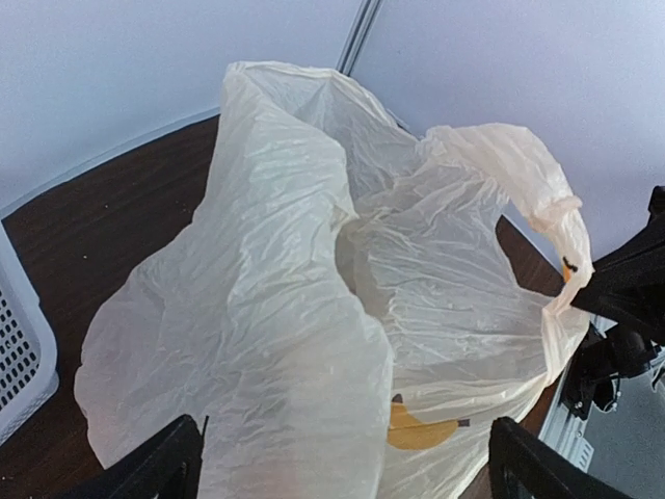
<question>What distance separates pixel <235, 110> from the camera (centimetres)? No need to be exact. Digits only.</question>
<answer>17</answer>
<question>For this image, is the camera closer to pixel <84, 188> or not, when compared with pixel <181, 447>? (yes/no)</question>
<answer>No</answer>
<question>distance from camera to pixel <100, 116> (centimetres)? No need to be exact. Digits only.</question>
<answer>38</answer>
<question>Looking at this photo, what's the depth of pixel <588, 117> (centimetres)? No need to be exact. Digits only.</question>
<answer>48</answer>
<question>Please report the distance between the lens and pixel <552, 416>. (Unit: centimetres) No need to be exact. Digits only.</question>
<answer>42</answer>
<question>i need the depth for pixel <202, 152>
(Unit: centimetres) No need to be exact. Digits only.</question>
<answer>47</answer>
